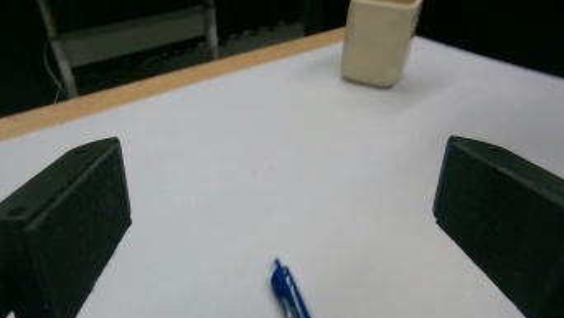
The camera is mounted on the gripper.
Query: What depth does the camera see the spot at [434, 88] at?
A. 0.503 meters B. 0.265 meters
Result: A.
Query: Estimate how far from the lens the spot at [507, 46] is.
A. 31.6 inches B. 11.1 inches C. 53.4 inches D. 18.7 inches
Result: A.
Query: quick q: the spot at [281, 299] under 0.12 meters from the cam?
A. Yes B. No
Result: B.
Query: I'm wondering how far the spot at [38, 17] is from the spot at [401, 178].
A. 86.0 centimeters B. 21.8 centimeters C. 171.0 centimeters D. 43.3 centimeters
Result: C.
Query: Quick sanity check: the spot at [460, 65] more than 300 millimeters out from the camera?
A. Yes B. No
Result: A.
